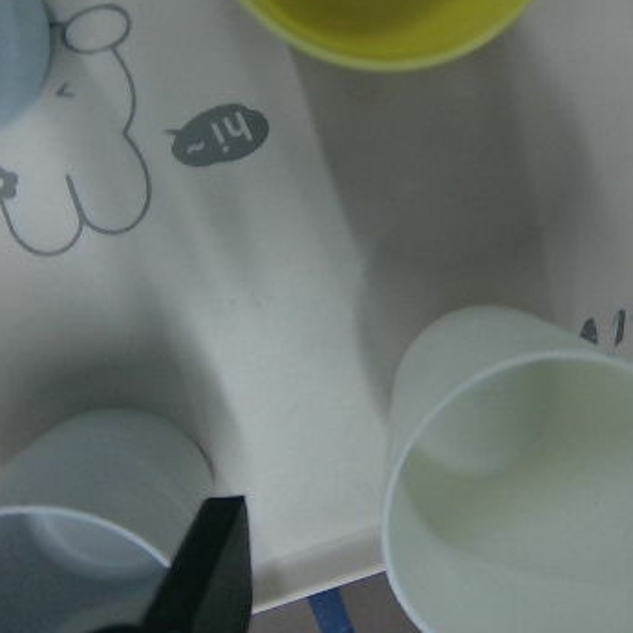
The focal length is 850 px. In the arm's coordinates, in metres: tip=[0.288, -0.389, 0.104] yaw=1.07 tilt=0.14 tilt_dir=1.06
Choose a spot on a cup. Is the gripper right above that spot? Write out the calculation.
Cup: at (551, 500)
Going straight down, the gripper lands at: (419, 365)
Error right in the picture ≈ 0.036 m
Error up in the picture ≈ -0.038 m
Picture right, in the arm's axes = (cos(yaw), sin(yaw)) = (cos(1.07), sin(1.07)) = (0.480, 0.877)
Picture up, in the arm's axes = (-sin(yaw), cos(yaw)) = (-0.877, 0.480)
Move = error right × picture right + error up × picture up = 0.036 × (0.480, 0.877) + (-0.038) × (-0.877, 0.480) = (0.051, 0.013) m
Target = tip + move = (0.288, -0.389) + (0.051, 0.013) = (0.339, -0.376) m
Distance to move = √(0.051² + 0.013²) = 0.053 m
Lined up (within 0.02 m)? 0.053 ≥ 0.02, so no
